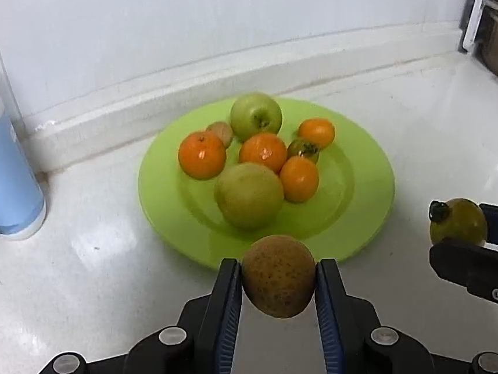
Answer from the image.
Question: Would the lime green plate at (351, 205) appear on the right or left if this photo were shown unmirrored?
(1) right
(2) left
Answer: (1) right

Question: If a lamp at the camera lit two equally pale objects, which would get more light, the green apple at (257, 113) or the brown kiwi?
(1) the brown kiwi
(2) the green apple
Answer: (1) the brown kiwi

